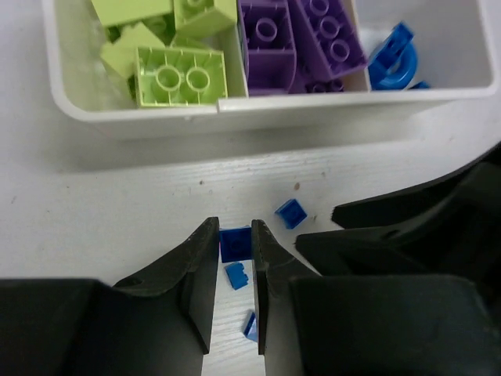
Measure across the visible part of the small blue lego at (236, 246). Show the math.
Physical span ≈ 1.6 cm
Edges: (235, 229), (237, 261)
Apparent span = sqrt((237 - 235)^2 + (261 - 229)^2) = 32 px
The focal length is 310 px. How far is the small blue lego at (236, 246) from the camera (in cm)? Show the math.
Depth = focal length * physical span / apparent span = 310 * 1.6 / 32 = 15.5 cm
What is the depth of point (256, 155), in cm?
22.0
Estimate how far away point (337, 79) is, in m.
0.21
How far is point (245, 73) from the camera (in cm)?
17.7
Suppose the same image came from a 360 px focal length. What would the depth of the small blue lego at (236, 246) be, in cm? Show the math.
Depth = focal length * physical span / apparent span = 360 * 1.6 / 32 = 18.0 cm
